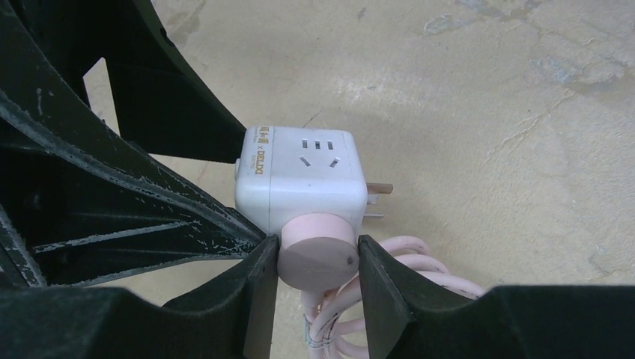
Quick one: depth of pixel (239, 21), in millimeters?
300

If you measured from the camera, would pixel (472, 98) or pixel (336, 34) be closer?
pixel (472, 98)

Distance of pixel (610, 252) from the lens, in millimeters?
173

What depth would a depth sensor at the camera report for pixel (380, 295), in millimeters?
89

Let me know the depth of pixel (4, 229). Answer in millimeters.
93

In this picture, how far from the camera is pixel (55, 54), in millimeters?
113

